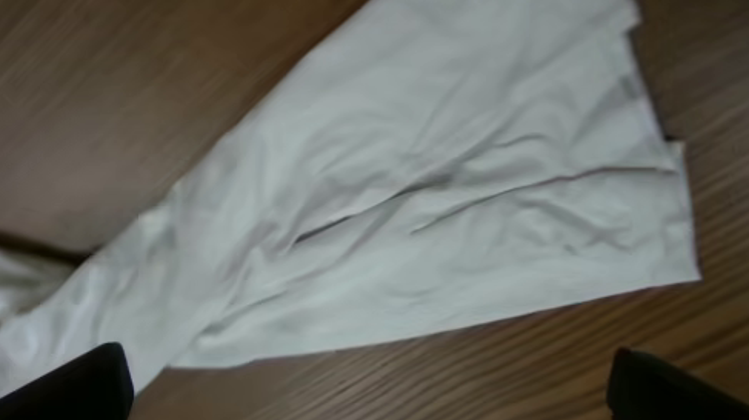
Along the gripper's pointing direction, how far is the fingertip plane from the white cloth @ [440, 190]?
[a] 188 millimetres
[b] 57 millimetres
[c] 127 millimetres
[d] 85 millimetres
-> a
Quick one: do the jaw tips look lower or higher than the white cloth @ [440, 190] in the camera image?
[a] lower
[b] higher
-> a
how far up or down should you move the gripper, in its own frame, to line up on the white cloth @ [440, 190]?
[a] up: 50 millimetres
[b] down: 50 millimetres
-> b
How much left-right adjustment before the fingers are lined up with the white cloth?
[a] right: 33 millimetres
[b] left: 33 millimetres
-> a
